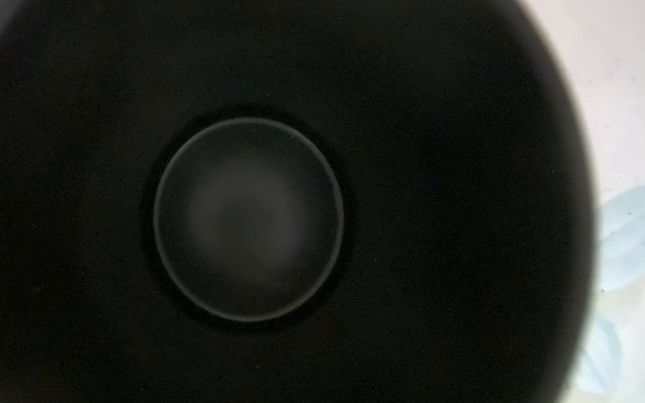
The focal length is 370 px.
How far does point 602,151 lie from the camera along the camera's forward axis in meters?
0.181

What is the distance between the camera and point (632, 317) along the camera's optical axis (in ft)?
0.603

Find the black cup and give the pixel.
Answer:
[249,221]

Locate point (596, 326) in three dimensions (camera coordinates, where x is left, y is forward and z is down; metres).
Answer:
(-0.111, 0.180, 0.049)

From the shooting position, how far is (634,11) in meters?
0.185

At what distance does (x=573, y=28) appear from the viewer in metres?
0.179

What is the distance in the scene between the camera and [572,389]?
177mm

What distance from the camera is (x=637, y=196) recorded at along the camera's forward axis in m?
0.185

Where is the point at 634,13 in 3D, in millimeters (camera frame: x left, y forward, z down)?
(-126, 185, -74)

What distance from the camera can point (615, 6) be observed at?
18.3 centimetres

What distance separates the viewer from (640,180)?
185 mm
